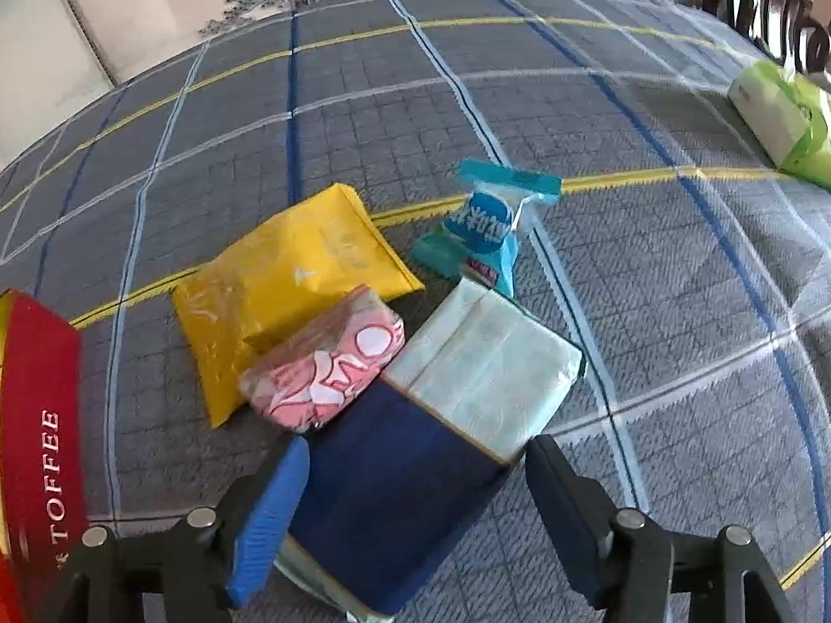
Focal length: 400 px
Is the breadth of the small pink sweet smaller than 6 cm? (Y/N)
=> Y
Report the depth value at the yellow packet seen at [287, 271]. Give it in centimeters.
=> Roughly 14.0 cm from the viewpoint.
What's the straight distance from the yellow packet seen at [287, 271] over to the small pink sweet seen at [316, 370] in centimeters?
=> That's roughly 4.8 cm.
